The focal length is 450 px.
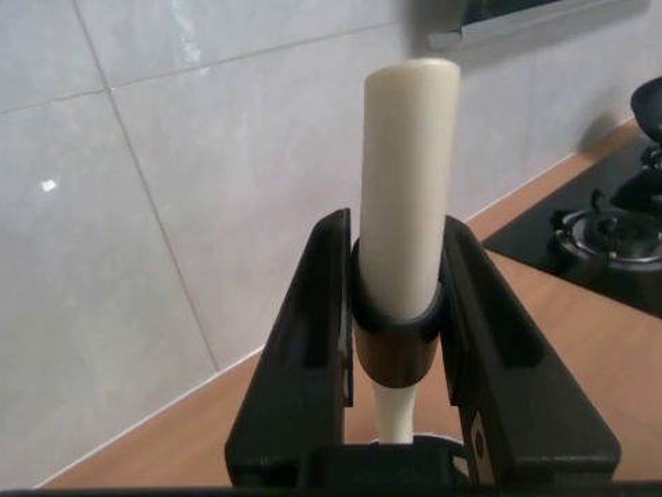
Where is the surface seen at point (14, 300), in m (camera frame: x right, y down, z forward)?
(-0.326, 0.053, 0.479)

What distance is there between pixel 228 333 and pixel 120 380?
0.496 ft

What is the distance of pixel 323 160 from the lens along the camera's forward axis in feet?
2.207

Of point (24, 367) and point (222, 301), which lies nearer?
point (24, 367)

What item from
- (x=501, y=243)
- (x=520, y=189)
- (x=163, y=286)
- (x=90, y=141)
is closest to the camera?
(x=90, y=141)

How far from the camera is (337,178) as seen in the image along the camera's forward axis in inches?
27.66

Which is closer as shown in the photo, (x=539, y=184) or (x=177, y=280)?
(x=177, y=280)

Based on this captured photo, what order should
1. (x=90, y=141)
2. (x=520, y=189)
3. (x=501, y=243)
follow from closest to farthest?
1. (x=90, y=141)
2. (x=501, y=243)
3. (x=520, y=189)

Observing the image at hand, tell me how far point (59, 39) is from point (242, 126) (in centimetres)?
20.4

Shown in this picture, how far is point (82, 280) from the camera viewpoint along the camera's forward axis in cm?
51.4

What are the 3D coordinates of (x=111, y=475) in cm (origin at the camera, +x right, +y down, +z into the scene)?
(-25.4, 26.3, 52.9)

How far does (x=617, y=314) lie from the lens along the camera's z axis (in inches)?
23.86

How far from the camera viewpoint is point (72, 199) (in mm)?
480

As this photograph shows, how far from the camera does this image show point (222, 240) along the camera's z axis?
24.07 inches

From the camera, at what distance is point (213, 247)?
1.982ft

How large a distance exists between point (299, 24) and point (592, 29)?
0.675 metres

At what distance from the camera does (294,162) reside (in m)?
0.641

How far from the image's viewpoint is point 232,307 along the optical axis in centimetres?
66.1

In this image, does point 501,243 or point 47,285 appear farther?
point 501,243

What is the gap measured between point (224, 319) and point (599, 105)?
38.28 inches

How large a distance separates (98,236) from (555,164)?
0.935 m

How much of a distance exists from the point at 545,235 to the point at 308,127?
0.457 meters

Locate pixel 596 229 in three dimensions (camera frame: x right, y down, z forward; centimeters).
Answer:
(44.9, -3.2, 73.3)
